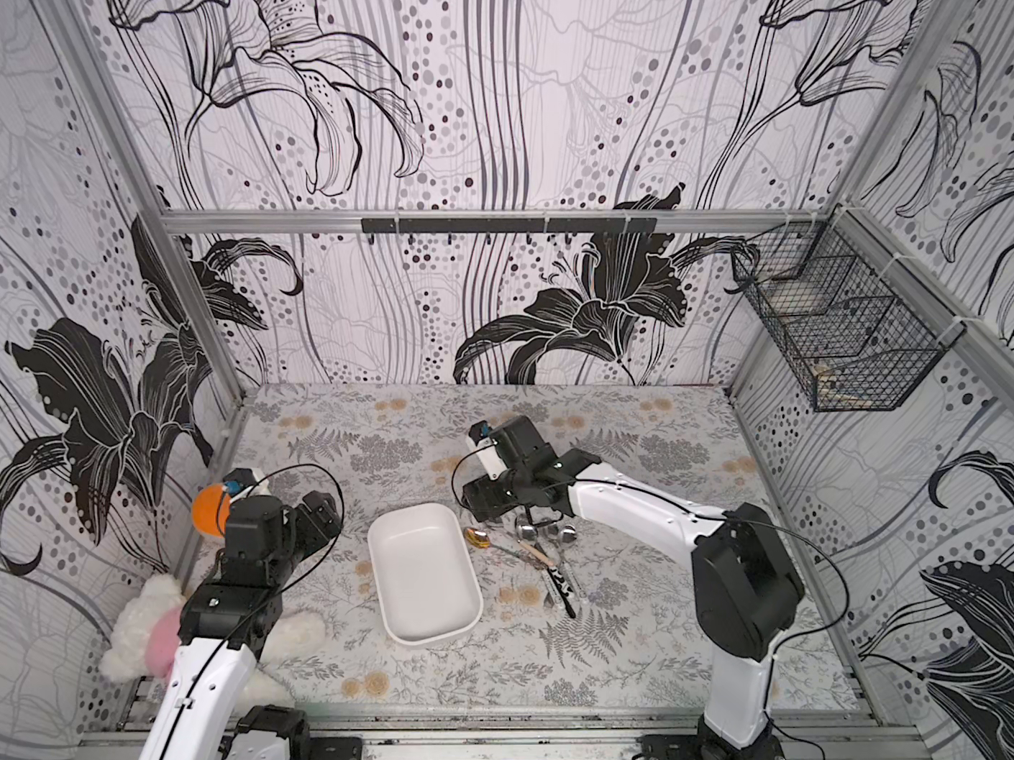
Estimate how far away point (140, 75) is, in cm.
77.4
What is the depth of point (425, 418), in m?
1.188
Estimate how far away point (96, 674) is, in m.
0.808
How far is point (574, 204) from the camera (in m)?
0.944
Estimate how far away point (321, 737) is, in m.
0.784
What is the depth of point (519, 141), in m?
0.857
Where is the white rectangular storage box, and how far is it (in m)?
(426, 574), 0.940 m
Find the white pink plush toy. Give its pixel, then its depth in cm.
(149, 630), 77.8 cm
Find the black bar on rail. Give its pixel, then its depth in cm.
(370, 226), 92.5 cm
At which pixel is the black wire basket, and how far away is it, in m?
(842, 310), 0.911 m
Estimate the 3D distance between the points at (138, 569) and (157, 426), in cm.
25.6
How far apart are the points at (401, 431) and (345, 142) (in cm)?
56.0
